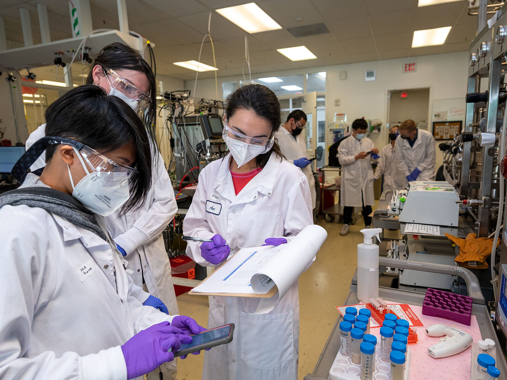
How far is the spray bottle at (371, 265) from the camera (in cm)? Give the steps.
Opposite edges: (370, 228), (366, 302)
Actual size ≈ 25.4 cm
Apparent size = sqrt((370 - 366)^2 + (302 - 228)^2) = 74 px
Focal length ≈ 360 px
Depth = focal length * actual size / apparent size = 360 * 25.4 / 74 = 123.6 cm
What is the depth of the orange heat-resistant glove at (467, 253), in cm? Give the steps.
Opposite edges: (448, 238), (492, 238)
Actual size ≈ 22.0 cm
Apparent size = 492 - 448 = 44 px
Depth = focal length * actual size / apparent size = 360 * 22.0 / 44 = 180.0 cm
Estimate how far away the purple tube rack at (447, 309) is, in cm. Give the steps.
Opposite edges: (423, 300), (471, 311)
Actual size ≈ 15.1 cm
Apparent size = sqrt((471 - 423)^2 + (311 - 300)^2) = 49 px
Depth = focal length * actual size / apparent size = 360 * 15.1 / 49 = 110.9 cm
